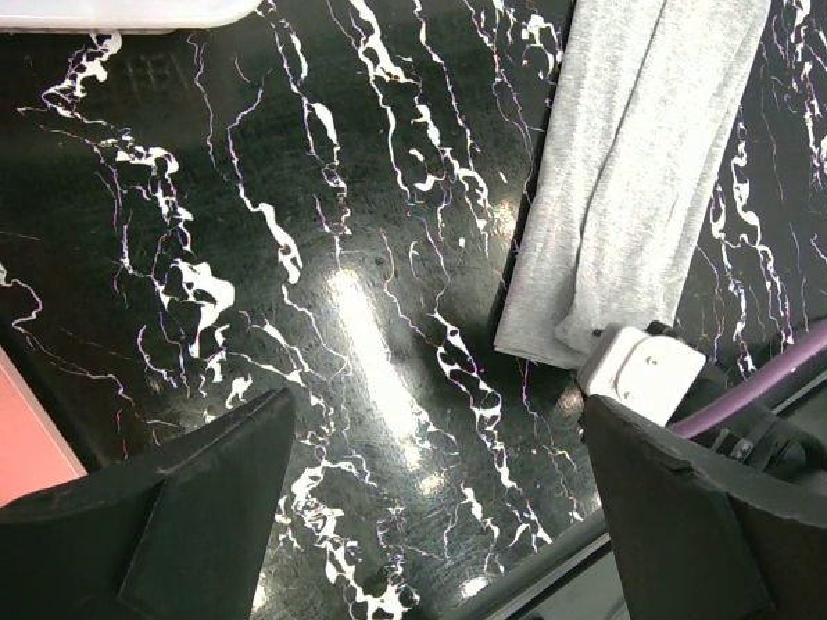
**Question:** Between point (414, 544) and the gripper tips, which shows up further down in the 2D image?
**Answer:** Point (414, 544)

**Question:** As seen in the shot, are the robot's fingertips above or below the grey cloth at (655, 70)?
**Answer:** Below

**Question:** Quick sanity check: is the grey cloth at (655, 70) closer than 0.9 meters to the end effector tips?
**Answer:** Yes

